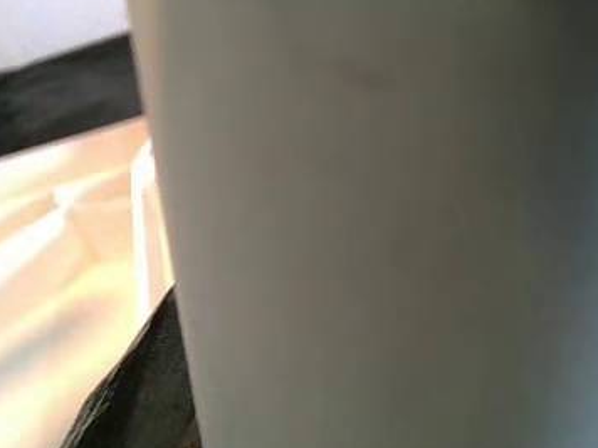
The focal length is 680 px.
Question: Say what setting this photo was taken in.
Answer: The view is too close and blurry to tell the setting.

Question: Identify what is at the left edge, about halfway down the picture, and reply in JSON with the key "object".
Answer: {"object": "brightly lit, pale orange and white shiny surface with angled edges"}

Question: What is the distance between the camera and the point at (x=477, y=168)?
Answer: 4.8 cm

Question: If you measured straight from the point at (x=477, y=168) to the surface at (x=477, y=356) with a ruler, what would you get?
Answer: 1.6 cm

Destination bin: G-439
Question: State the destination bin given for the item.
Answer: The destination bin is G-439.

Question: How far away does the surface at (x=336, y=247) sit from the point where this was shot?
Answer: 5.2 cm

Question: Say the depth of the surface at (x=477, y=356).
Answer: 5.4 cm

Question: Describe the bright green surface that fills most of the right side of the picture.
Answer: It's grey, not bright green.

